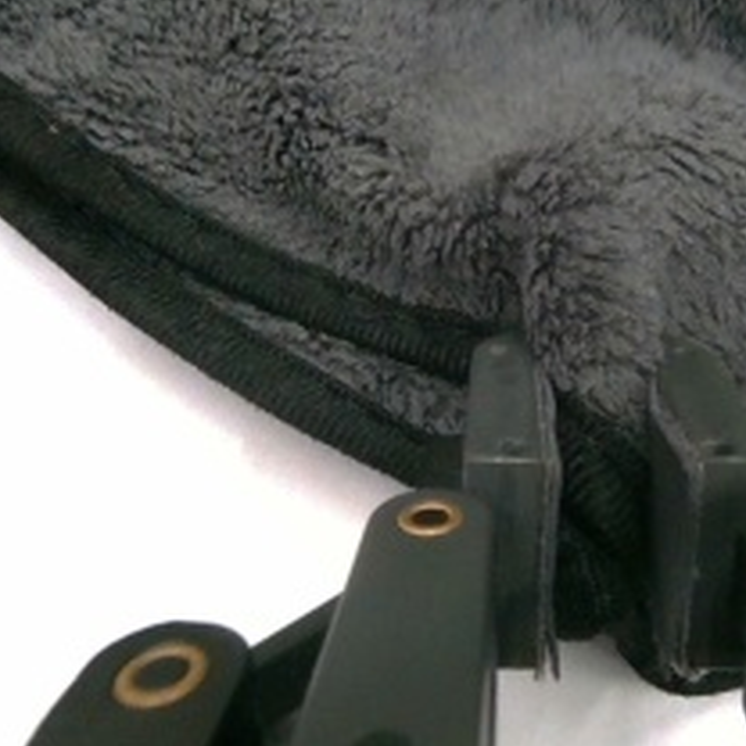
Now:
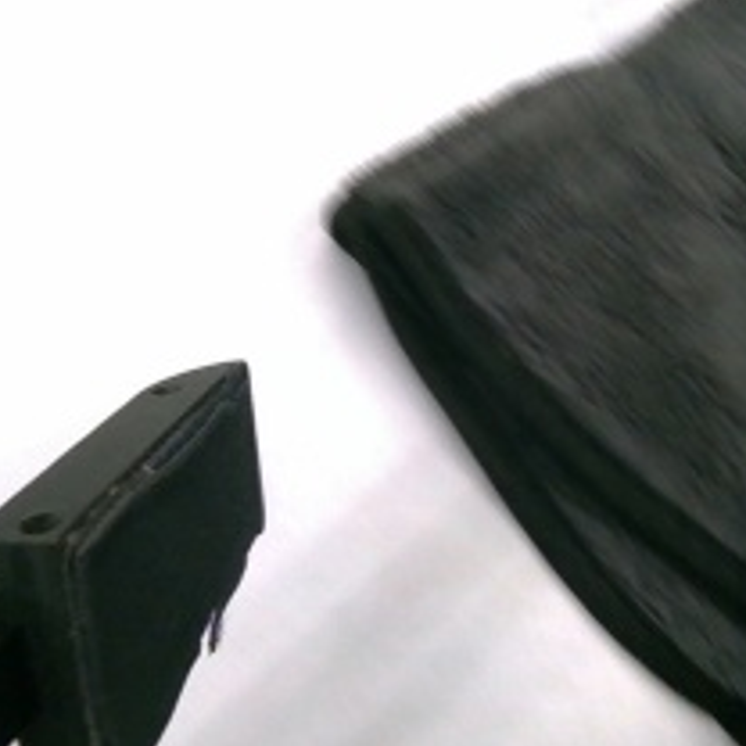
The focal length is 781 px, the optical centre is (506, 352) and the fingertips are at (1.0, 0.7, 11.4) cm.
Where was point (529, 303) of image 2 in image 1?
[88, 67]
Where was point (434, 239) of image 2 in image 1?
out of view
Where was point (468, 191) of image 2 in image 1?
out of view
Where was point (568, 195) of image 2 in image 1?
out of view
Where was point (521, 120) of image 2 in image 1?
out of view
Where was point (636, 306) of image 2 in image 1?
[227, 43]
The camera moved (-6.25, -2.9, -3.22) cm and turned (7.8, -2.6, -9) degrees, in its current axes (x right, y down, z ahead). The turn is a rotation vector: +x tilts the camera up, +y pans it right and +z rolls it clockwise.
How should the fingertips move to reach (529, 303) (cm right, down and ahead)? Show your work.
In image 1: (88, 67)
Lens distortion: small
Without the rotation = (88, 67) rotated by (-7.8, 2.6, 9) degrees = (187, 132)
Shift in x = 187 - 529 = -342 px
Pixels from centre = 187 - 506 = -319 px
Depth = (focal length × move right - pixels from centre × move ahead) / shift = (781 × (-6.25) - (-319) × (-3.22)) / (-342) = (-4881.25 - 1027.18) / (-342) = -5908.43 / (-342) = 17.3 cm
Right of the camera = (x - centre x) × depth / focal length = (529 - 506) × 17.3 / 781 = 0.5 cm
Down from the camera = (y - centre y) × depth / focal length = (303 - 352) × 17.3 / 781 = -1.1 cm
From the fingertips = (right, down, depth) - fingertips = (0.5, -1.1, 17.3) - (1.0, 0.7, 11.4) = (-0.5, -1.8, 5.9) cm
Would closing now pinch that exact spot? no
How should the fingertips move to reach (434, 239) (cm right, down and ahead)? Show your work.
In image 1: out of view, so can't triangulate
Depth ≈ 17.1 cm
Right of the camera = (x - centre x) × depth / focal length = (434 - 506) × 17.1 / 781 = -1.6 cm
Down from the camera = (y - centre y) × depth / focal length = (239 - 352) × 17.1 / 781 = -2.5 cm
From the fingertips = (right, down, depth) - fingertips = (-1.6, -2.5, 17.1) - (1.0, 0.7, 11.4) = (-2.6, -3.2, 5.7) cm
Would closing now pinch that exact spot? no
